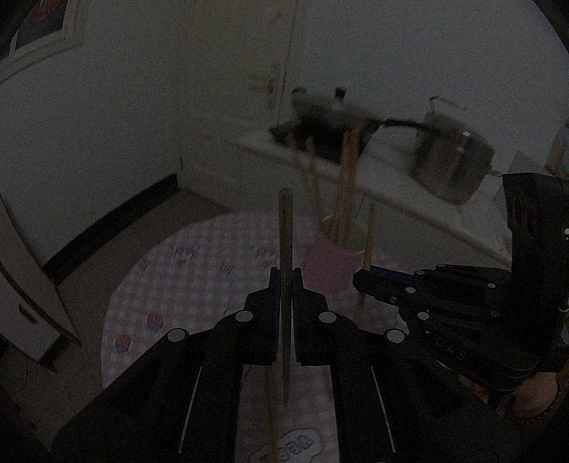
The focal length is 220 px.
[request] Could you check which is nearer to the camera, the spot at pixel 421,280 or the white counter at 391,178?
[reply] spot at pixel 421,280
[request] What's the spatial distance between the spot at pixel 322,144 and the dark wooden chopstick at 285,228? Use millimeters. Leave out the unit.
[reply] 541
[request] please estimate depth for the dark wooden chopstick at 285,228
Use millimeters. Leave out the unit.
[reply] 102
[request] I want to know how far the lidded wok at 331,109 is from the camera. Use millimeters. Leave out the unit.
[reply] 547
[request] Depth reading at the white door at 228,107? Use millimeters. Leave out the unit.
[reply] 1127
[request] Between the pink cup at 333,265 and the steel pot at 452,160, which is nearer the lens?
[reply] pink cup
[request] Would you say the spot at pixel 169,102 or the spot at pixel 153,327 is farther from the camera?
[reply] spot at pixel 169,102
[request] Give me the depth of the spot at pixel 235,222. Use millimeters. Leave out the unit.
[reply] 445
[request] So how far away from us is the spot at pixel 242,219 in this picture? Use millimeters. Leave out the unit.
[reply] 457
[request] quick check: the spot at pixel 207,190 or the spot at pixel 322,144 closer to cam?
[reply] spot at pixel 322,144
